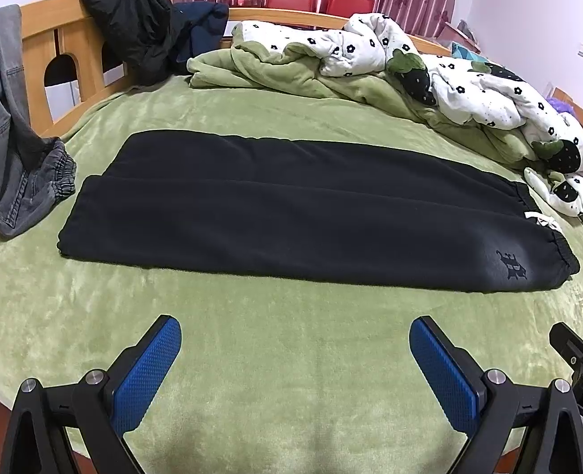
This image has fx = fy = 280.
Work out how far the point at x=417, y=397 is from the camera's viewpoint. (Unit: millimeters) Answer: 218 millimeters.
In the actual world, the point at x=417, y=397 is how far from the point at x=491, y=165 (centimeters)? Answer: 72.9 centimeters.
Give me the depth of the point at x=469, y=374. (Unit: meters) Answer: 0.065 meters.
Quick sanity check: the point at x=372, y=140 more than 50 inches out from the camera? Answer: No.
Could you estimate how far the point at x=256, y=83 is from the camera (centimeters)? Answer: 72.2 centimeters.
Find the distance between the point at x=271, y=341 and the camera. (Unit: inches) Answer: 9.8 inches.
